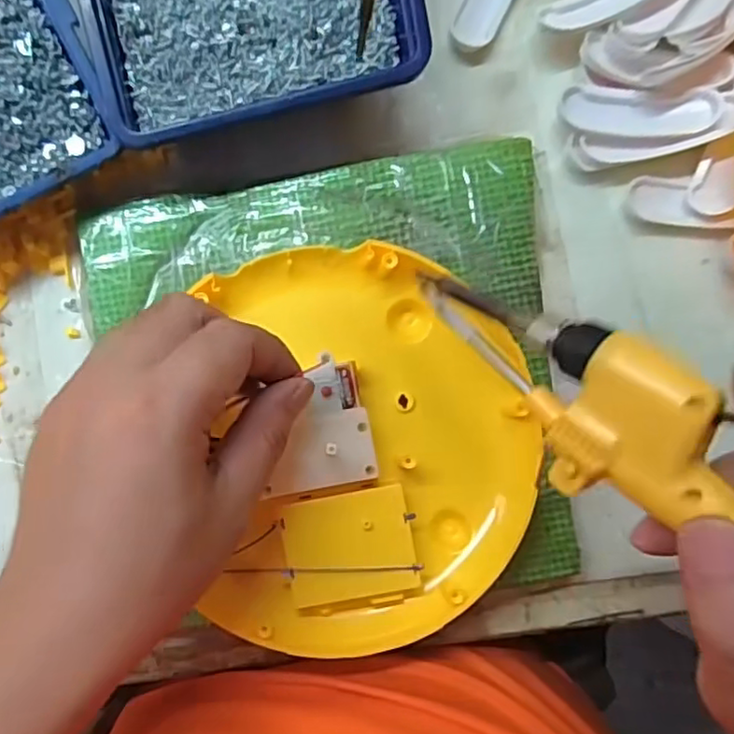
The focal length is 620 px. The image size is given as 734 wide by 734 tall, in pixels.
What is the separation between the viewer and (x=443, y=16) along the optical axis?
343 mm

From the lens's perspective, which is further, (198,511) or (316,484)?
(316,484)

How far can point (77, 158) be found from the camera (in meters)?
0.276

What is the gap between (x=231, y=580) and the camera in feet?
0.922

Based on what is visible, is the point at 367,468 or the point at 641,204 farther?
the point at 641,204

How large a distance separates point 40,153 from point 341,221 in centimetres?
14.7

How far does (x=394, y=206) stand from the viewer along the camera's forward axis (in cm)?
32.2

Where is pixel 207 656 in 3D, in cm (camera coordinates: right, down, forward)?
(-8.3, 15.2, 30.2)

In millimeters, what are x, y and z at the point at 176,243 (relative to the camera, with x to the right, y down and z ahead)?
(-97, -61, 305)

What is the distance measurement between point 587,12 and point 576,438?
0.233 m

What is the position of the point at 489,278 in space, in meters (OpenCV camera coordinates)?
(0.056, -0.041, 0.323)

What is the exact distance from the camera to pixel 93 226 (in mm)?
299

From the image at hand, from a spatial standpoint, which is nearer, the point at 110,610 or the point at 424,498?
the point at 110,610

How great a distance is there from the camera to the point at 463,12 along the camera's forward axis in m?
0.344

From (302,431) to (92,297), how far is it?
0.129 meters

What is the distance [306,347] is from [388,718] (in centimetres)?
17.4

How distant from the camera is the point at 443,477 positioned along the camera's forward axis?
302 mm

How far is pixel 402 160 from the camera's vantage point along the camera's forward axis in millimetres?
324

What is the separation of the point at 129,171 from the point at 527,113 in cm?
20.6

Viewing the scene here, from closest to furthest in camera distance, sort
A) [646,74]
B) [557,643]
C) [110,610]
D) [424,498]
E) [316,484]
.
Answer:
[110,610], [316,484], [424,498], [646,74], [557,643]

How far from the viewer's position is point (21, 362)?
0.306 meters

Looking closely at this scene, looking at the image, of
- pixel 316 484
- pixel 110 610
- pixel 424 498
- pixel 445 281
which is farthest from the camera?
pixel 424 498

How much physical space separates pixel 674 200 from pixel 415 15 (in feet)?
0.516
